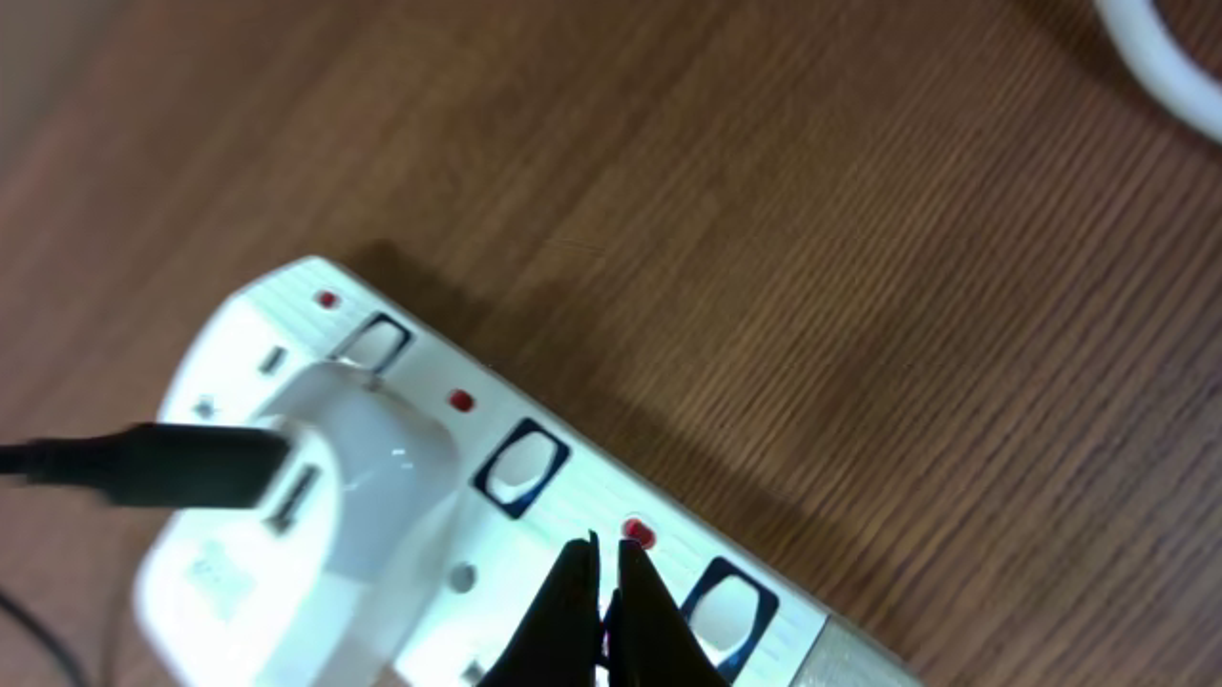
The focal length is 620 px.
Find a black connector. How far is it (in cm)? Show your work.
Location: (174, 464)
Edges: (142, 507), (146, 423)
Size in the image = √((146 − 142)² + (507 − 423)²) = 84 px
Physical size ≈ 1.4 cm
Depth = focal length × physical size / size in the image = 620 × 1.4 / 84 = 10.3 cm
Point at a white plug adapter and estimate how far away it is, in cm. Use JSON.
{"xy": [316, 500], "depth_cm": 11.6}
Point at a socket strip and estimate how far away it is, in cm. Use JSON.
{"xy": [480, 544], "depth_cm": 13.8}
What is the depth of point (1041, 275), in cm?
14.0
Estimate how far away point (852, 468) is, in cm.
14.3
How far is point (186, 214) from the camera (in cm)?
23.2
